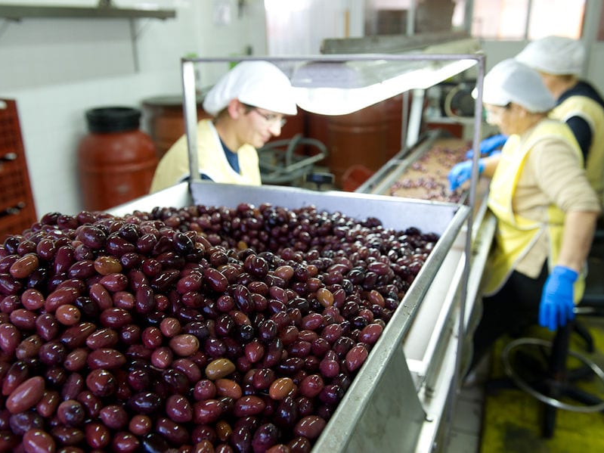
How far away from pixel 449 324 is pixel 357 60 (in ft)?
3.22

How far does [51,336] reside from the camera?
80 centimetres

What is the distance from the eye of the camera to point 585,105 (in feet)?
9.59

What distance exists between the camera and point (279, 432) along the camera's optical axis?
0.78m

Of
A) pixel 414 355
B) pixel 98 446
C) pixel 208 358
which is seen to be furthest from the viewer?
pixel 414 355

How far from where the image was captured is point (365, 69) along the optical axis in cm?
138

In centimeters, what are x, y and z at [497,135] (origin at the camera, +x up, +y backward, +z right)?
(67, -367, 143)

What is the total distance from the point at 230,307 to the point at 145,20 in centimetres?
431

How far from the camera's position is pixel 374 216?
67.7 inches

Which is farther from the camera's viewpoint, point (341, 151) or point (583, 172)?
point (341, 151)

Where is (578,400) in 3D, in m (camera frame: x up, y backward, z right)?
(-0.93, -2.68, 1.49)

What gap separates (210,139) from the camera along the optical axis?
2.26 m

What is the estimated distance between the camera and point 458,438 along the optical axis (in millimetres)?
2488

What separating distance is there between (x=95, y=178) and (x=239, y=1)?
327cm

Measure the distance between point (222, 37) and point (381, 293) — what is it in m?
5.18

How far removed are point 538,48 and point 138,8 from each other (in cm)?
300

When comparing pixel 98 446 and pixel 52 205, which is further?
pixel 52 205

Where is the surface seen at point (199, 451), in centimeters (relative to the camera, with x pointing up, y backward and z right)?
(-32, -72, -15)

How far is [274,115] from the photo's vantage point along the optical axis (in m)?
2.04

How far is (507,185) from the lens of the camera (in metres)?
2.40

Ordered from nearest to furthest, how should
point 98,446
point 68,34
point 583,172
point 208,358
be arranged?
point 98,446, point 208,358, point 583,172, point 68,34

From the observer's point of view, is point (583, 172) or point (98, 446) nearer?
point (98, 446)

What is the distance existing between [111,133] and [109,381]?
10.8 ft
